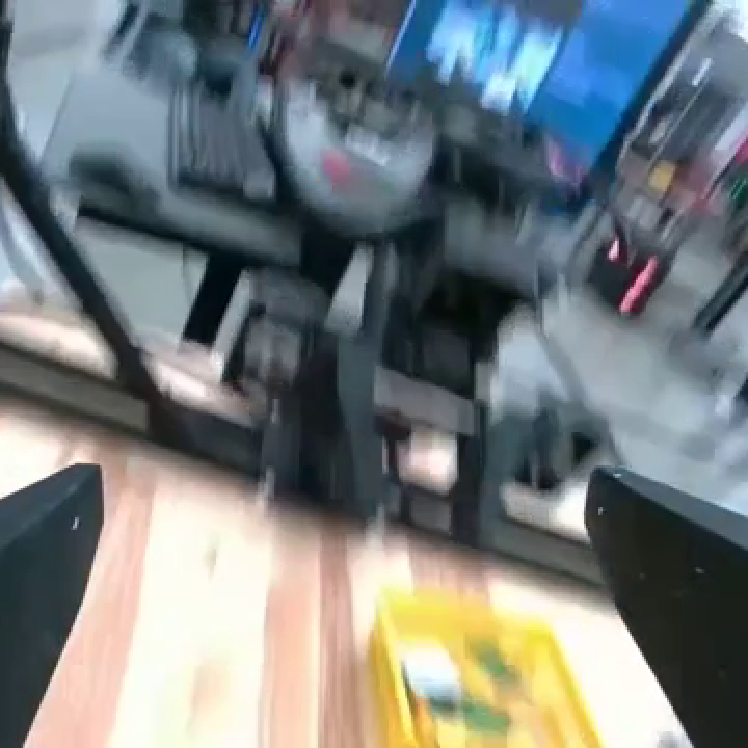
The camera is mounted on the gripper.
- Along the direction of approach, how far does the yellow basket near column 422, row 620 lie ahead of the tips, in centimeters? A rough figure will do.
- 31 centimeters.
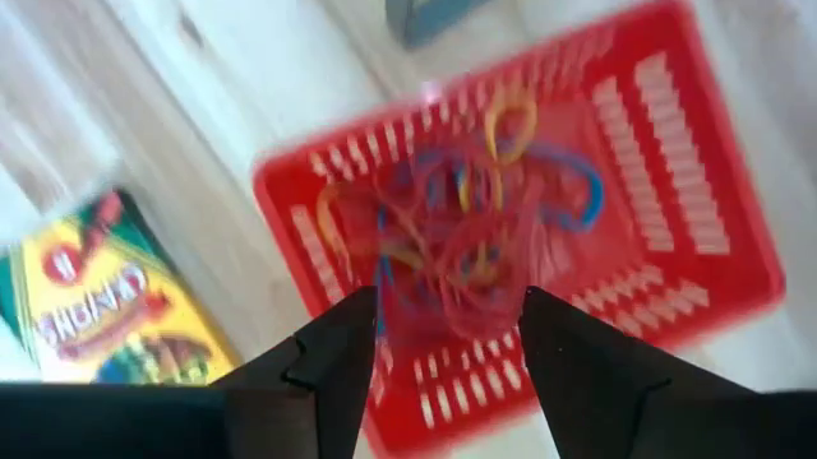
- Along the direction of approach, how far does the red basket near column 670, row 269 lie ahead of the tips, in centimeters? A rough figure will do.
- 7 centimeters.
